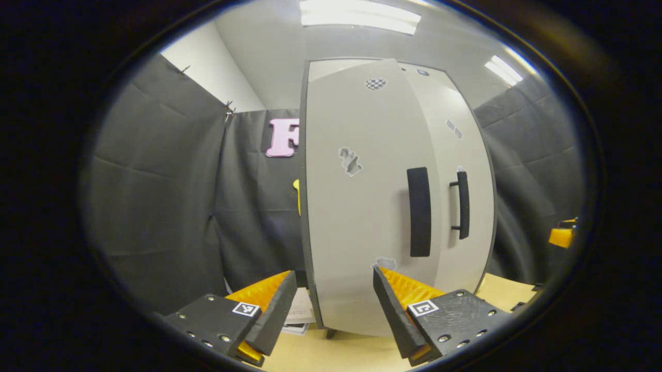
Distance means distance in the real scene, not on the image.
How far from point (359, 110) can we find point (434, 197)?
0.238 metres

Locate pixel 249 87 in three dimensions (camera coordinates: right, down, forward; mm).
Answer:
(-1300, -1828, 1915)

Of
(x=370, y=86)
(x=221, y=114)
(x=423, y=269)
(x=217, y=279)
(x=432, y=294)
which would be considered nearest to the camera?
(x=432, y=294)

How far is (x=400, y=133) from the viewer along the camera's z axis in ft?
0.830

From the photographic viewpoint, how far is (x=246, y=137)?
1000 millimetres

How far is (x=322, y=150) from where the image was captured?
0.348 m

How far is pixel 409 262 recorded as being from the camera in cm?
22.1

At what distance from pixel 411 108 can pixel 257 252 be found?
40.11 inches

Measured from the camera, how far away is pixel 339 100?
33.2cm

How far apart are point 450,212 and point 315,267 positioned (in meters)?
0.304

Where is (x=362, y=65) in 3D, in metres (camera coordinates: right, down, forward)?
(0.081, -0.353, 0.300)

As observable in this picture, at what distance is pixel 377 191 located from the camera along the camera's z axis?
272 mm

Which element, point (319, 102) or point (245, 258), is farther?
point (245, 258)

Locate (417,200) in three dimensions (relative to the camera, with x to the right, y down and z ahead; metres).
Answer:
(0.121, 0.018, 0.209)

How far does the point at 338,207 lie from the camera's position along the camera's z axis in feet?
1.031

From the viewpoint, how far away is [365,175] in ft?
0.943

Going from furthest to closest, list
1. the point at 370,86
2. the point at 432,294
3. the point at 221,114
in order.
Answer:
1. the point at 221,114
2. the point at 370,86
3. the point at 432,294

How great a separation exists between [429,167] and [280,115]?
3.975 ft

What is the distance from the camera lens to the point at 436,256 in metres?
0.200

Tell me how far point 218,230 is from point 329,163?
2.883 feet

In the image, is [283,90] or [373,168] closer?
[373,168]

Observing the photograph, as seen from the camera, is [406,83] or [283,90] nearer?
[406,83]

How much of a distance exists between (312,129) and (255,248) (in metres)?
0.830
